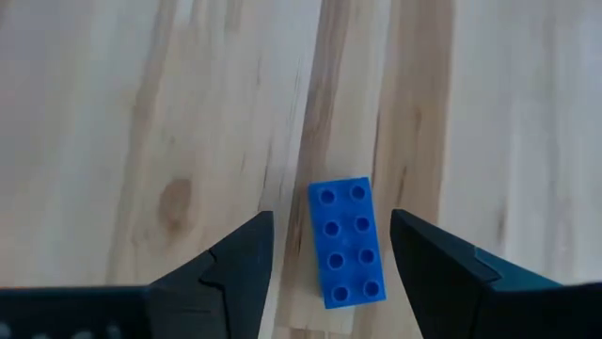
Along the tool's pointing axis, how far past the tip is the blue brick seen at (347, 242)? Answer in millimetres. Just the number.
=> 40
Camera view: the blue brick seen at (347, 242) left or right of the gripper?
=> right
